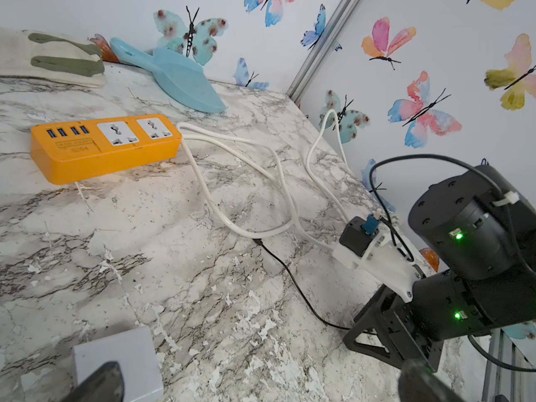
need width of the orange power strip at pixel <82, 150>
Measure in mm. To fit around the orange power strip at pixel <82, 150>, the fingers should spread 60 mm.
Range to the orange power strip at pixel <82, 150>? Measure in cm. The camera sees the orange power strip at pixel <82, 150> at a depth of 28.3 cm.
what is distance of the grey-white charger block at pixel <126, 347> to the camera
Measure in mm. The depth of the grey-white charger block at pixel <126, 347> is 203 mm.
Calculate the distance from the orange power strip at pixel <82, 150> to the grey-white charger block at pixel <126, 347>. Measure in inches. A string stretched from the orange power strip at pixel <82, 150> to the grey-white charger block at pixel <126, 347> would measure 7.5 in.
